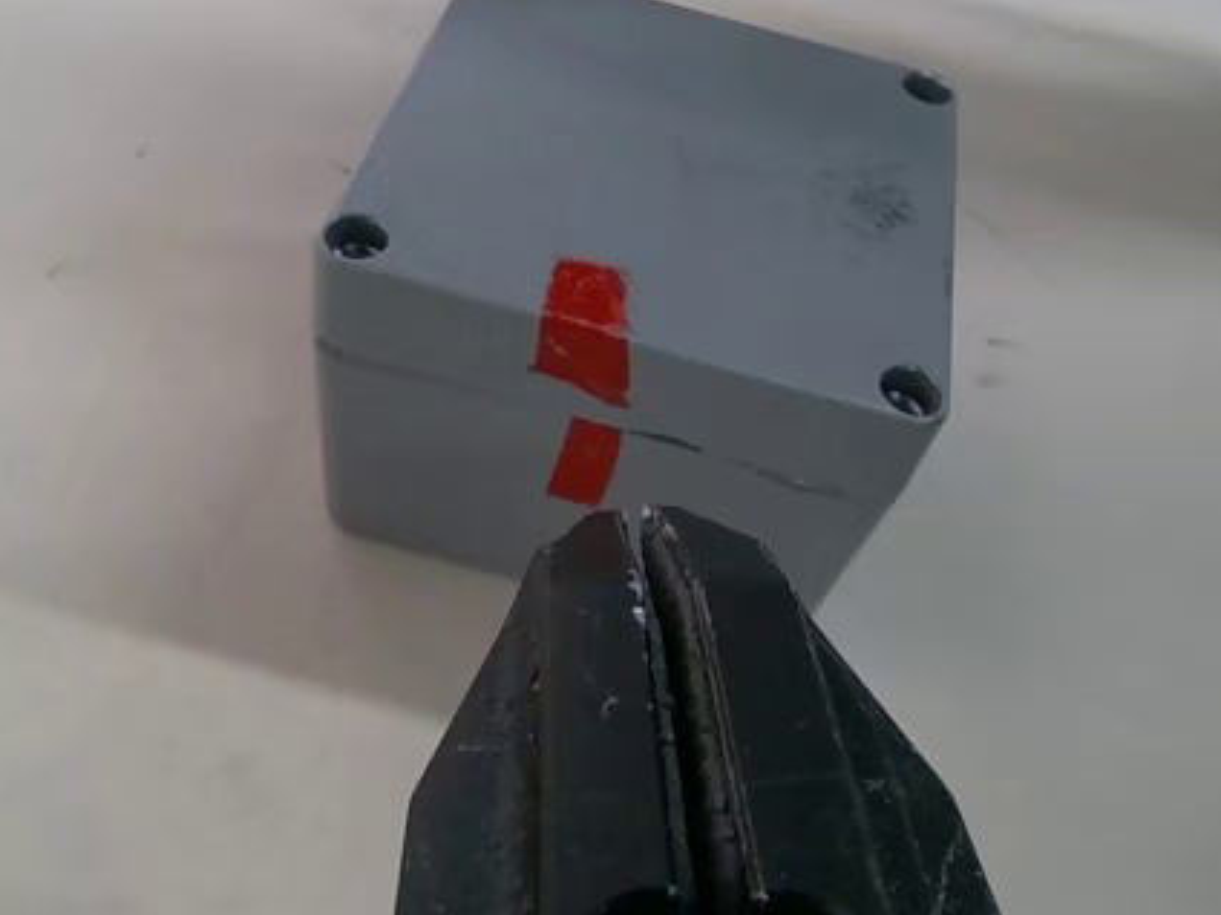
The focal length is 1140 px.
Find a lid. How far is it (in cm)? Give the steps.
Position in the image: (686, 171)
Edge pixels: (374, 145), (948, 294)
Size in the image = √((948 - 374)² + (294 - 145)²) = 593 px
Physical size ≈ 7.4 cm
Distance from the camera = focal length · physical size / size in the image = 1140 · 7.4 / 593 = 14.2 cm
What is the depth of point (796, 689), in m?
0.07
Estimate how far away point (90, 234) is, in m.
0.20
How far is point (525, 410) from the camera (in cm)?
14.0
